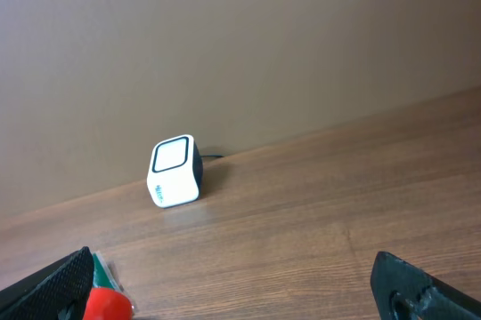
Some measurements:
I need to move sideways to line up with the boxy white scanner, and the move is 102 millimeters left.
Counting only the direction the gripper points, the boxy white scanner is ahead of the jaw tips by 391 millimeters.
